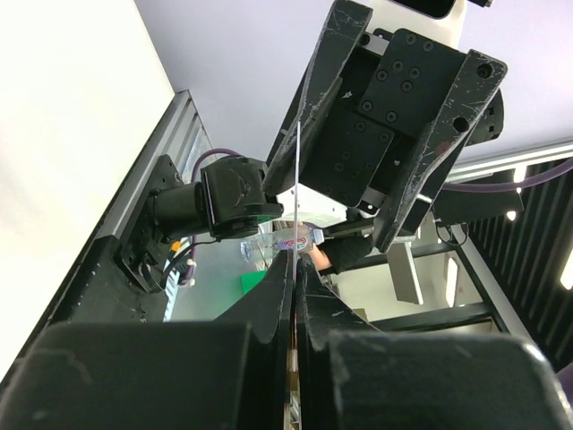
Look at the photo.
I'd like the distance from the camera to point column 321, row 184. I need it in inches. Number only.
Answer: 8.2
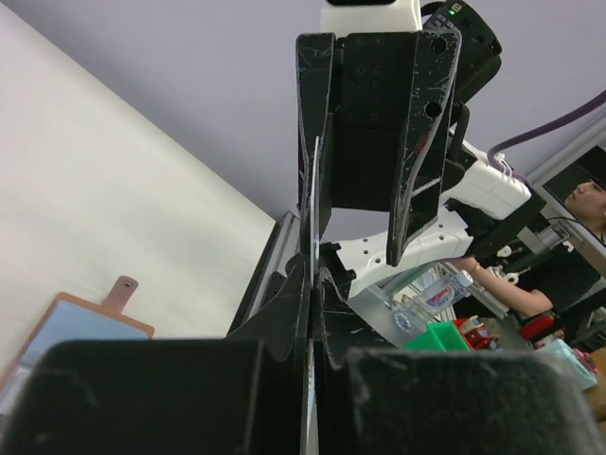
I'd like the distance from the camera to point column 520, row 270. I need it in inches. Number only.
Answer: 50.3
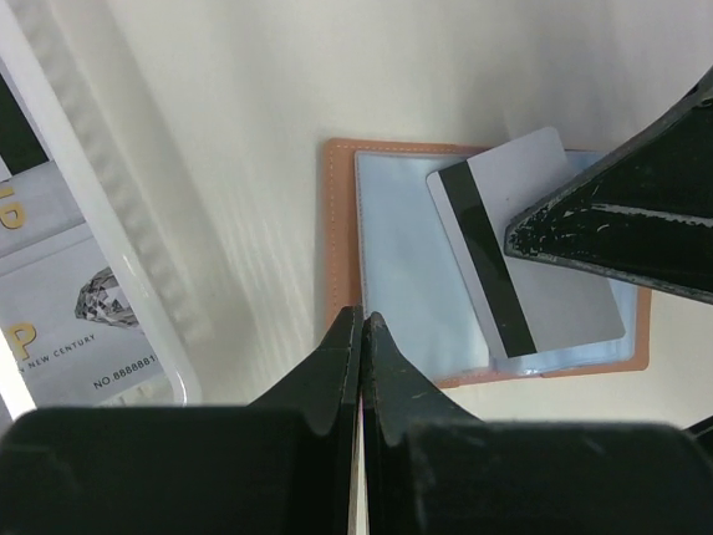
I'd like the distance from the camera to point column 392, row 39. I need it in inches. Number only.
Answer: 7.8
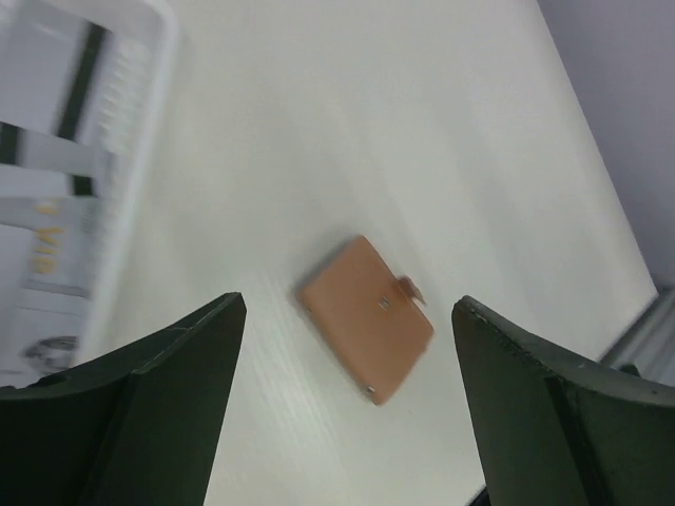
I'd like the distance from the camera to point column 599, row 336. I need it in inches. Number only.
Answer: 19.3
